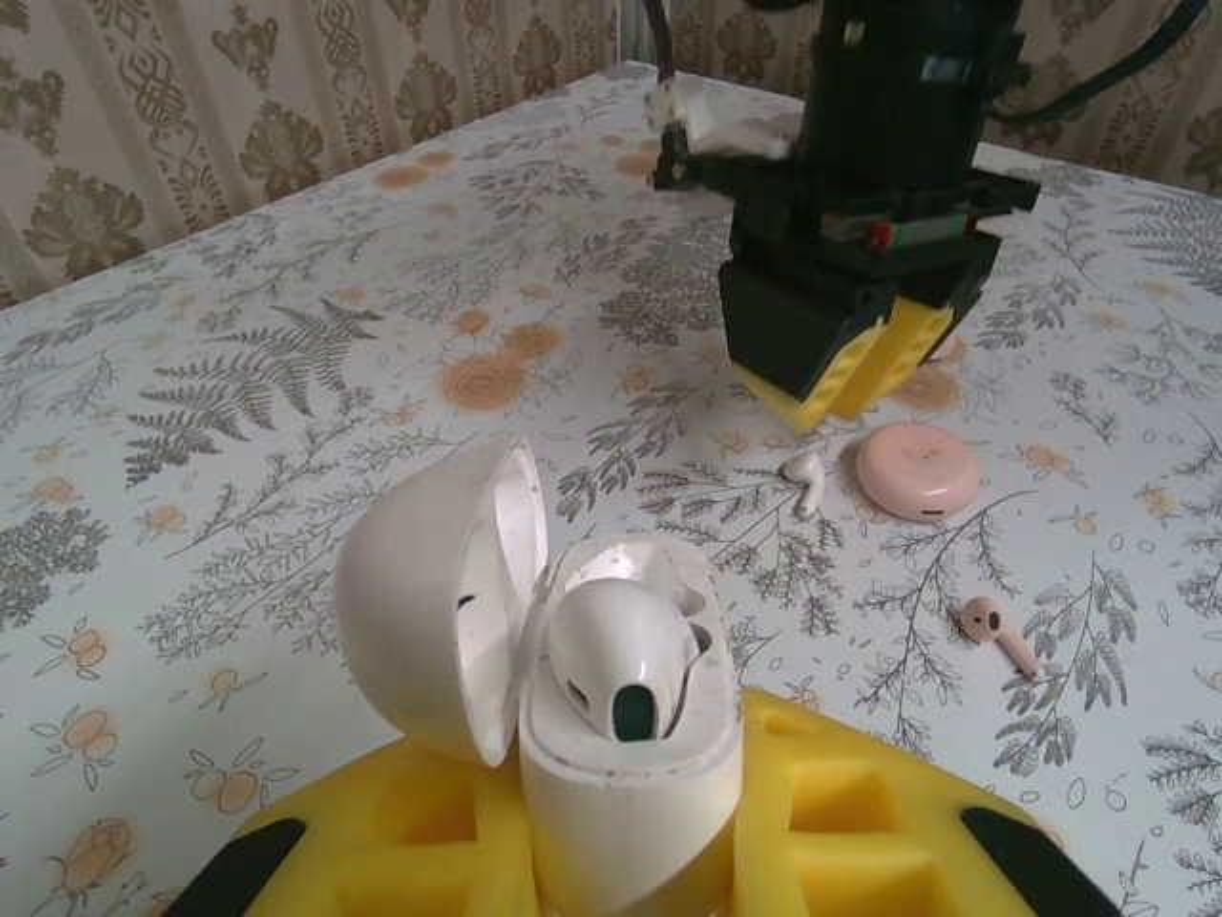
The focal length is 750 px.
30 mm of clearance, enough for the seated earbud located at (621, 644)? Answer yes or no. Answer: Yes.
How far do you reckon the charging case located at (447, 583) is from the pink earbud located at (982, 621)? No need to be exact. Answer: Looks like 249 mm.
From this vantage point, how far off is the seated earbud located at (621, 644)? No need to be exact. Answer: Roughly 64 mm from the viewpoint.
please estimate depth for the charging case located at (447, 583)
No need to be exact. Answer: That's 64 mm.
